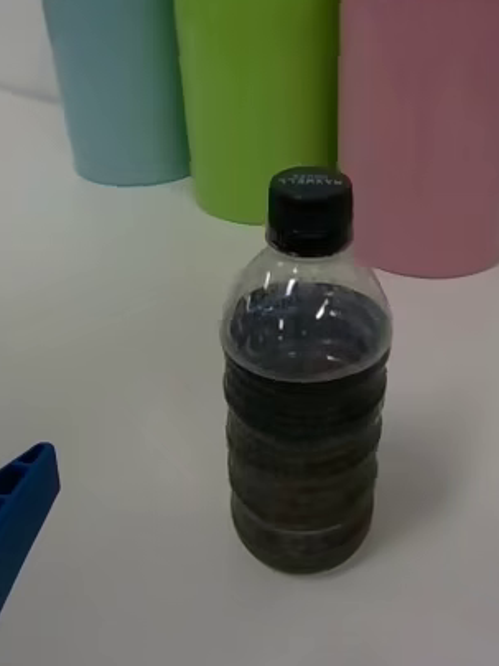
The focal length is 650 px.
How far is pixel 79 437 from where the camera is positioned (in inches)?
15.24

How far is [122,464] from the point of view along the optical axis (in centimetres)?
37.1

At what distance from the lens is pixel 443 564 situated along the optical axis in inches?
12.26

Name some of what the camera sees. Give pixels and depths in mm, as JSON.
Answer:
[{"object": "light blue bin", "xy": [114, 56], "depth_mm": 596}, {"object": "PET bottle", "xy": [307, 384], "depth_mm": 239}, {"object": "pink bin", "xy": [448, 111], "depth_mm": 434}, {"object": "lime green tub", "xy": [256, 76], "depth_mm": 516}]

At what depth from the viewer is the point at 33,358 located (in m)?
0.447

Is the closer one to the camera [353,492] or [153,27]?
[353,492]

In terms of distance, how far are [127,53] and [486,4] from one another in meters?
0.343

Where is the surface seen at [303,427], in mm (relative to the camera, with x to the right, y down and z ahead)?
(21, 36, 252)

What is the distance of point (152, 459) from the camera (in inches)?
14.64

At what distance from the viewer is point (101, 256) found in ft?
1.837

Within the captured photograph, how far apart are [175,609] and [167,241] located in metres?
0.346

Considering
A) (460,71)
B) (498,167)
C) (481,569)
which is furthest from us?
(498,167)

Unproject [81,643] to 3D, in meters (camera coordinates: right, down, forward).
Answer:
(-0.070, 0.130, 0.290)

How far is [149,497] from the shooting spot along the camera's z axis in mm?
351

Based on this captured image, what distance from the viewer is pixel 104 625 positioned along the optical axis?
0.971 ft

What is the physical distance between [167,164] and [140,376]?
320 millimetres

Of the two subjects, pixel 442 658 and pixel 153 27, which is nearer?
pixel 442 658

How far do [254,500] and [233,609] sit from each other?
52 millimetres
